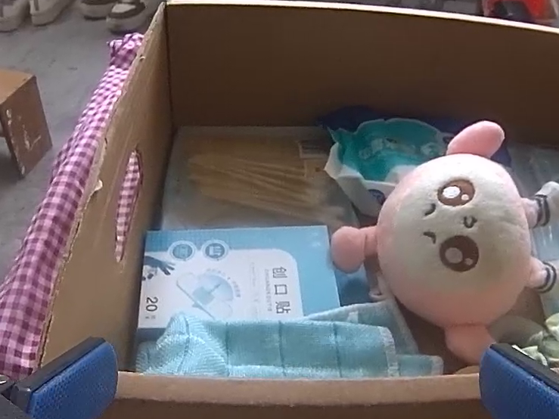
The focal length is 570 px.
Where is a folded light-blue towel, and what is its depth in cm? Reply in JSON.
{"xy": [274, 347], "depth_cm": 27.0}
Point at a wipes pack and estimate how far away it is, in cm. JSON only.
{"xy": [384, 154], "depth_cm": 35.7}
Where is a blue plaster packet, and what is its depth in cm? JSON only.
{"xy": [237, 275], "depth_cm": 30.3}
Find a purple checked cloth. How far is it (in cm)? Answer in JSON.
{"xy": [48, 230], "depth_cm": 31.6}
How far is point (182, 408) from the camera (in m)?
0.162
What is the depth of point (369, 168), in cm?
35.6
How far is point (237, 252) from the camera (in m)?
0.315
